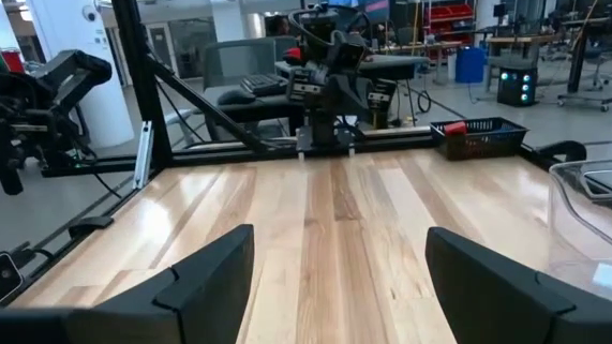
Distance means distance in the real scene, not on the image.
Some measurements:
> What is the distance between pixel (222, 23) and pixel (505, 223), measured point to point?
4721 mm
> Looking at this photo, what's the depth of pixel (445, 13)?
5255 mm
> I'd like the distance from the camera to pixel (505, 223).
447 mm
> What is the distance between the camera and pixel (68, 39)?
3509 mm
